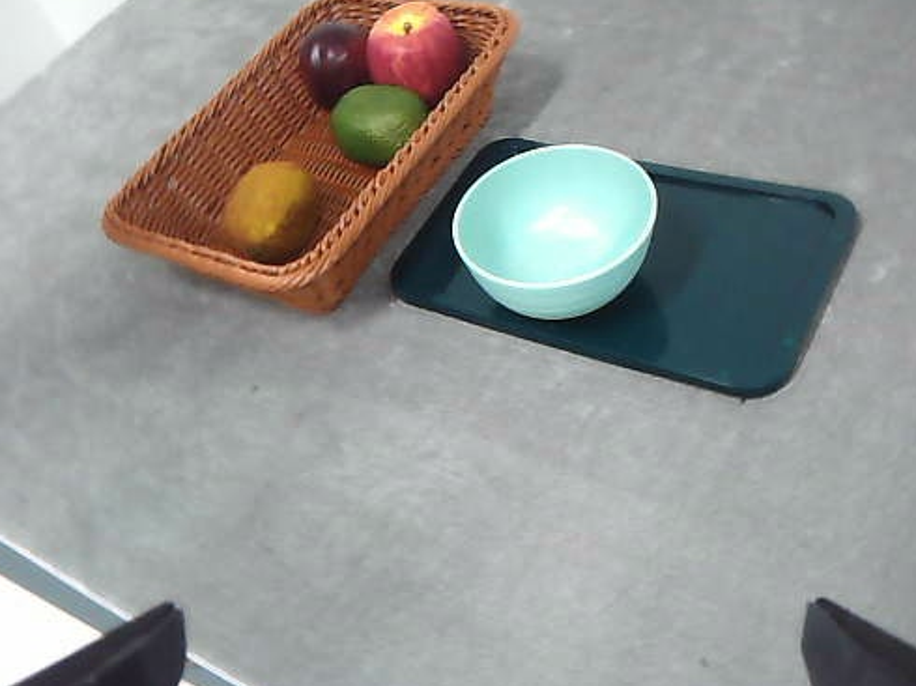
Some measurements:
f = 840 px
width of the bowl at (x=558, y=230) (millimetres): 122
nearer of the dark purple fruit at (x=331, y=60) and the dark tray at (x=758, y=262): dark tray
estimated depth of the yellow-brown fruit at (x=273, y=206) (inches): 21.9
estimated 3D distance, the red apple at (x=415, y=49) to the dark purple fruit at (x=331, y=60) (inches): 2.8
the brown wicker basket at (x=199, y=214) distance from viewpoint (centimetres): 61.7
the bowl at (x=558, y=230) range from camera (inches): 21.3
